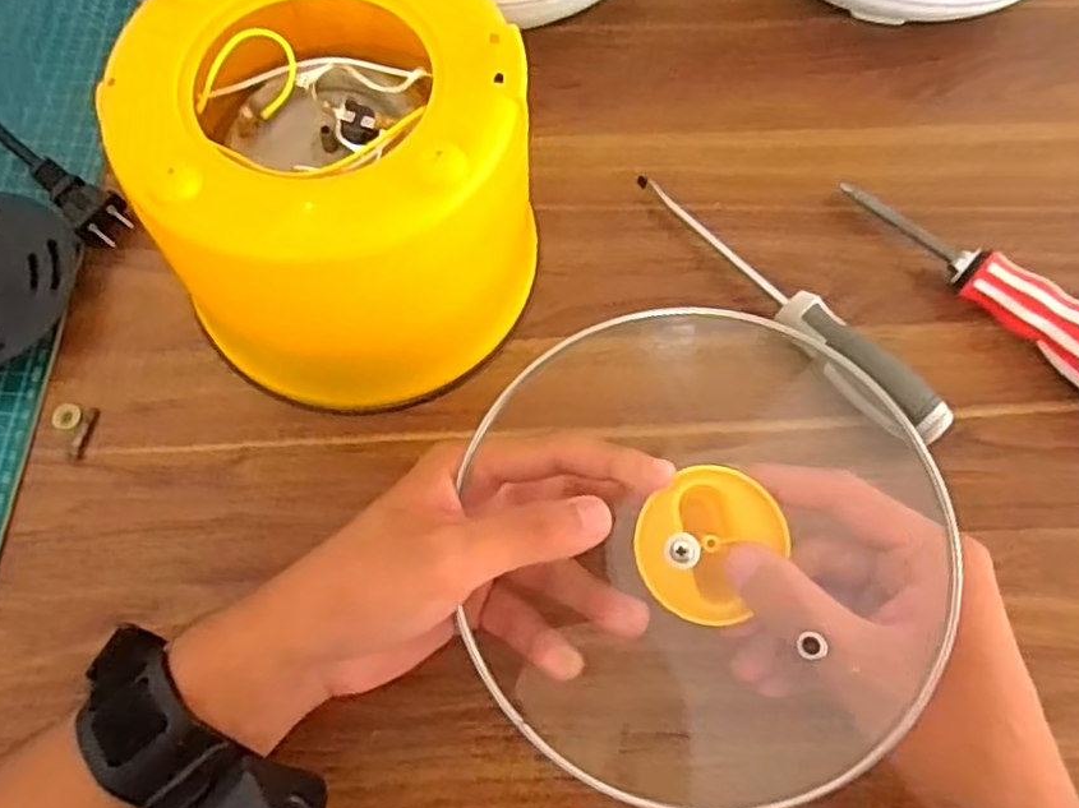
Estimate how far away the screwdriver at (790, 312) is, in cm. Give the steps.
Edges: (643, 175), (949, 431)
Actual size across the line of sight ≈ 19.0 cm
Apparent size = √((949 − 643)² + (431 − 175)²) = 399 px
Focal length ≈ 790 px
Distance from the camera = focal length × actual size / apparent size = 790 × 19.0 / 399 = 37.6 cm
